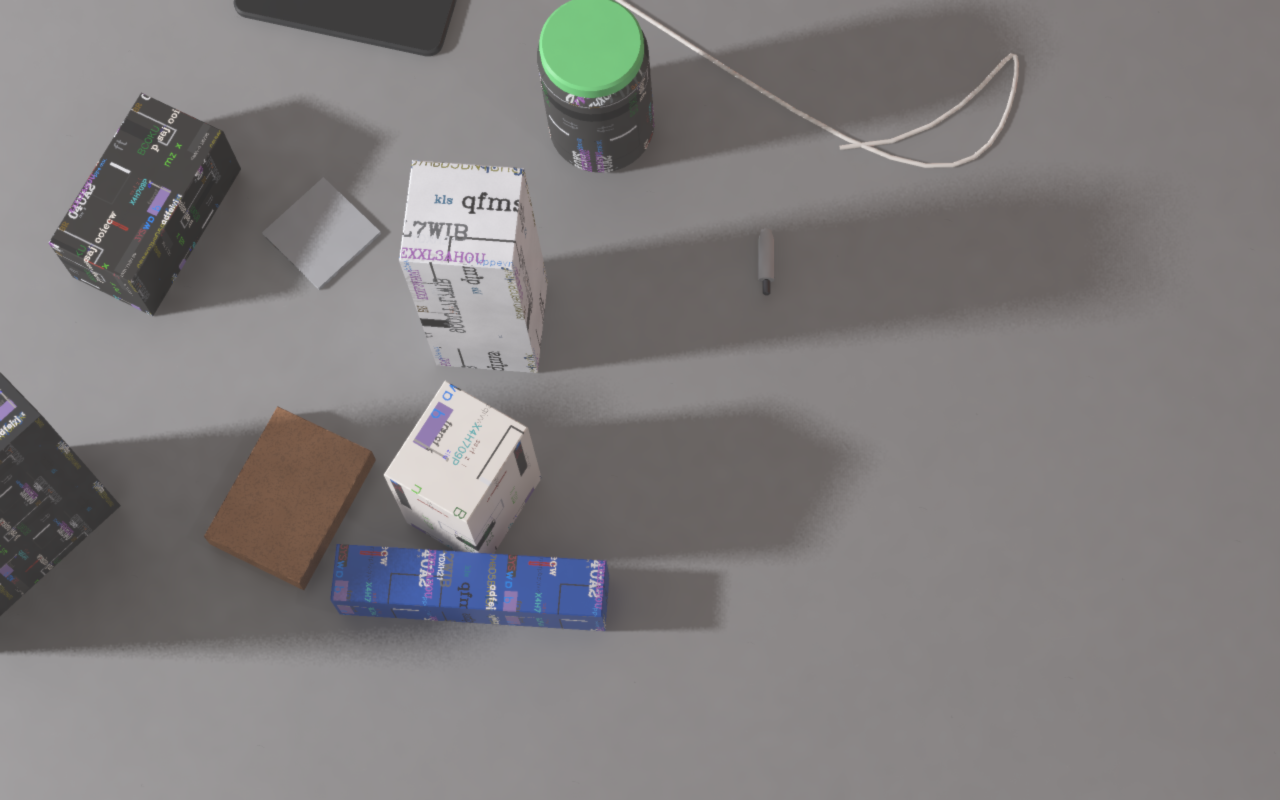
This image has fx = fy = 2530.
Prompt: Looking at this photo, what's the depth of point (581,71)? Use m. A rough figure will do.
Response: 1.7 m

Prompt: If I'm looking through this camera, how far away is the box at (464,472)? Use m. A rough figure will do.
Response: 1.6 m

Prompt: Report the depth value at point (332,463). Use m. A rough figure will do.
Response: 1.8 m

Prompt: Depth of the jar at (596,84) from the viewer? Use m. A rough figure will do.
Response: 1.7 m

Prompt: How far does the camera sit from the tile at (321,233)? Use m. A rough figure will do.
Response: 1.8 m

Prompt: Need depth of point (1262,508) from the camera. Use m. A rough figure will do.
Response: 1.7 m

